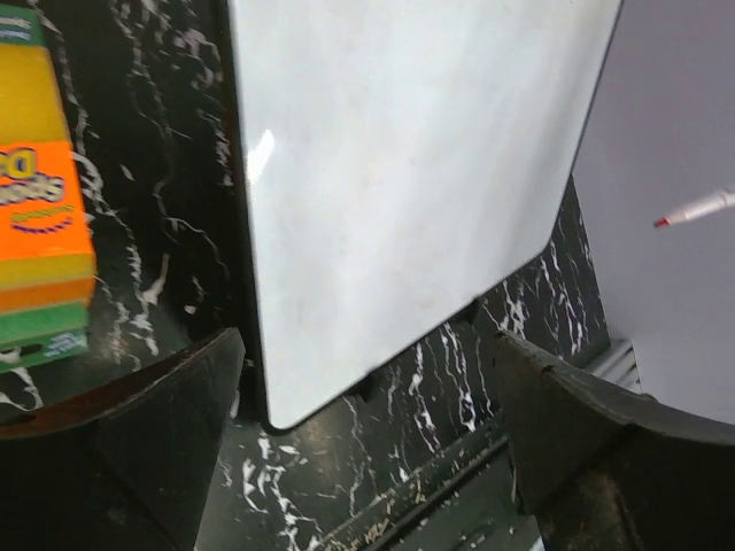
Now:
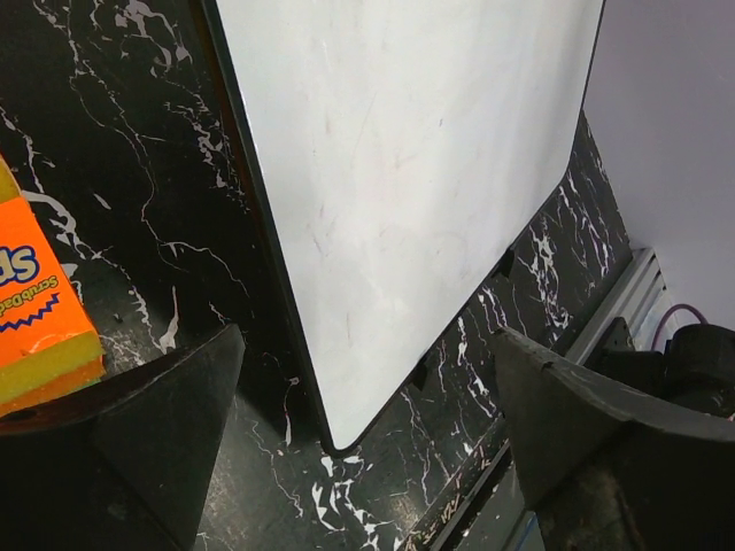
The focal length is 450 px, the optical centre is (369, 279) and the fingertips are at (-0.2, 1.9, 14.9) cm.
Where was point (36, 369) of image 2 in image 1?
[40, 269]
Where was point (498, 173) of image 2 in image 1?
[466, 223]
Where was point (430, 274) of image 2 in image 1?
[386, 292]
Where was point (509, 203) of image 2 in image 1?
[478, 255]
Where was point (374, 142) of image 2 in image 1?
[346, 160]
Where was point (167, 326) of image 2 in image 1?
[151, 283]
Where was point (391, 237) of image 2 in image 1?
[351, 244]
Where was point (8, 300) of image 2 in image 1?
[35, 212]
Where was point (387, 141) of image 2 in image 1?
[358, 163]
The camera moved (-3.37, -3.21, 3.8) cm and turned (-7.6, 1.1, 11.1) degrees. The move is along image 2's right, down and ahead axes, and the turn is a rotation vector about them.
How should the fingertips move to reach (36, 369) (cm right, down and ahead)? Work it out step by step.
In image 1: (40, 269)
Lens distortion: small
With the camera's turn undone = (40, 269) rotated by (7.6, -1.1, -11.1) degrees = (24, 274)
Parallax in y = 274 - 369 = -95 px
Pixels from centre = 274 - 279 = -5 px
Depth = (focal length * move down - pixels from centre * move ahead) / parallax = (450 * (-3.21) - (-5) * 3.8) / (-95) = (-1444.5 - (-19)) / (-95) = -1425.5 / (-95) = 15.0 cm
Right of the camera ~ -11.3 cm
Down from the camera ~ 3.0 cm
Offset = (right, down, depth) - fingertips = (-11.3, 3.0, 15.0) - (-0.2, 1.9, 14.9) = (-11.1, 1.1, 0.1) cm
Is that point where the fingertips would close? no
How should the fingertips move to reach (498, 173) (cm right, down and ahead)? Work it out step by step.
In image 1: (466, 223)
Lens distortion: small
With the camera's turn undone = (466, 223) rotated by (7.6, -1.1, -11.1) degrees = (441, 144)
Parallax in x = 441 - 498 = -57 px
Pixels from centre = 441 - 369 = 72 px
Depth = (focal length * move right - pixels from centre * move ahead) / parallax = (450 * (-3.37) - 72 * 3.8) / (-57) = (-1516.5 - 273.6) / (-57) = -1790.1 / (-57) = 31.4 cm
Right of the camera = (x - centre x) * depth / focal length = (498 - 369) * 31.4 / 450 = 9.0 cm
Down from the camera = (y - centre y) * depth / focal length = (173 - 279) * 31.4 / 450 = -7.4 cm
Offset = (right, down, depth) - fingertips = (9.0, -7.4, 31.4) - (-0.2, 1.9, 14.9) = (9.2, -9.3, 16.5) cm
Is that point where the fingertips would close? no
